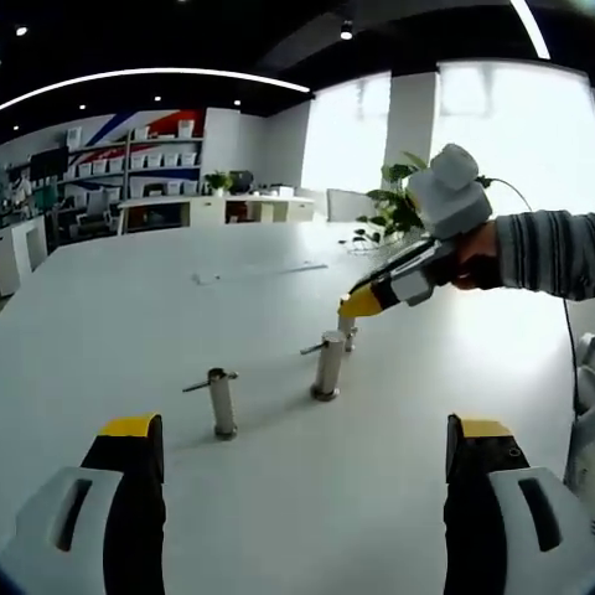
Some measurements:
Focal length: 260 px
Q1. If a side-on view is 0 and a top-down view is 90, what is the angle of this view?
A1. ~24°

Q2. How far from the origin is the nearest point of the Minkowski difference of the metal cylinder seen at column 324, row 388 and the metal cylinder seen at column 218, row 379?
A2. ~8 centimeters

